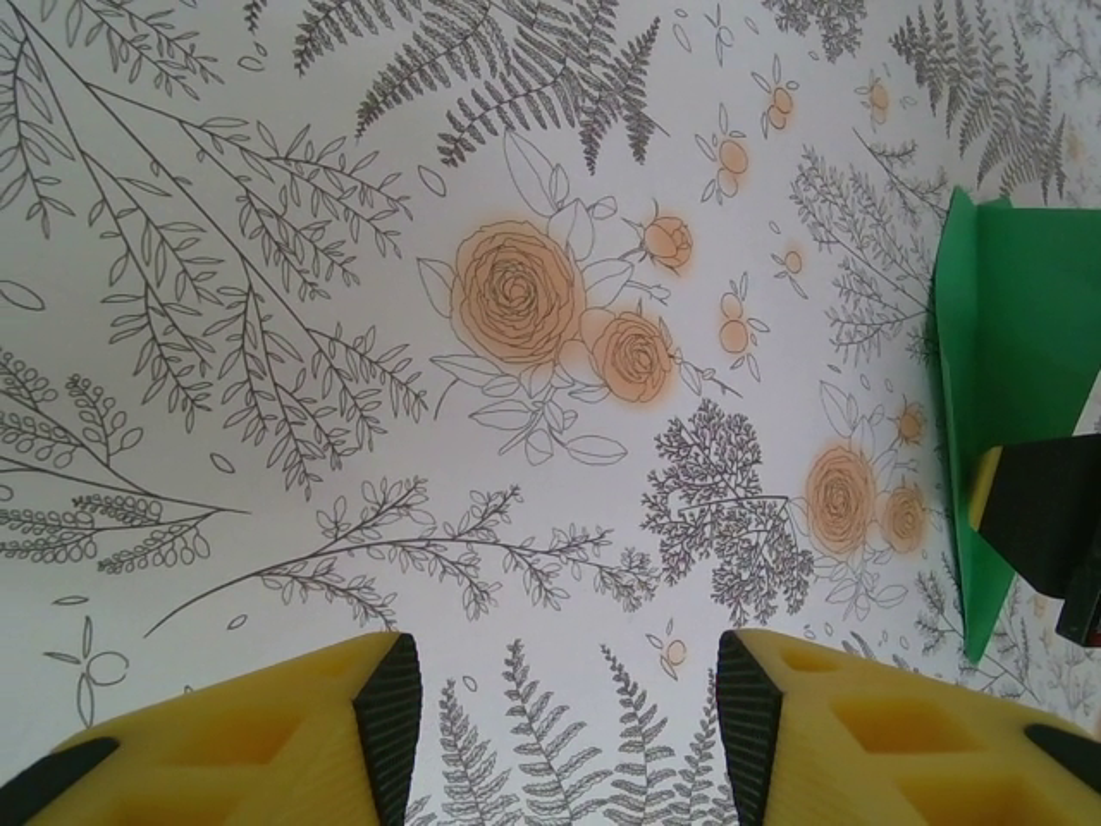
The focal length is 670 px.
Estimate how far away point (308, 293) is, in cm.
15.3
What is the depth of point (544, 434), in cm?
18.3
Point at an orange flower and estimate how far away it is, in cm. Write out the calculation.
Pixel: (518, 291)
Edges: (508, 363), (530, 224)
Size in pixels = √((530 − 508)² + (363 − 224)²) = 141 px
Actual size ≈ 3.9 cm
Depth = focal length × actual size ÷ size in pixels = 670 × 3.9 ÷ 141 = 18.5 cm
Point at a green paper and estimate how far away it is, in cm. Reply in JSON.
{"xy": [1019, 271], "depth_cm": 28.6}
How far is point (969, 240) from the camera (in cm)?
29.8
